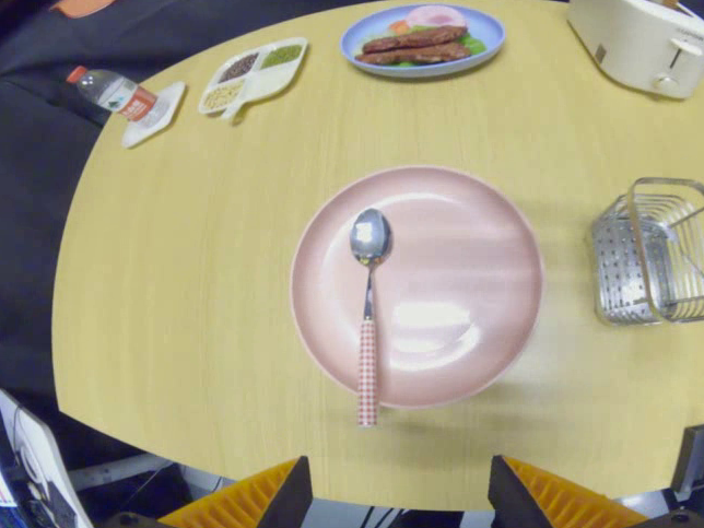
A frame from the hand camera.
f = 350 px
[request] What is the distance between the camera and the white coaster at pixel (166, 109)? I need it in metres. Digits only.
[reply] 0.478
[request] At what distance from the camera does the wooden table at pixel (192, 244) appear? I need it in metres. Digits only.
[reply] 0.374
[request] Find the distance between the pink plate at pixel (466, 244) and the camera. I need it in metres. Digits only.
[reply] 0.275
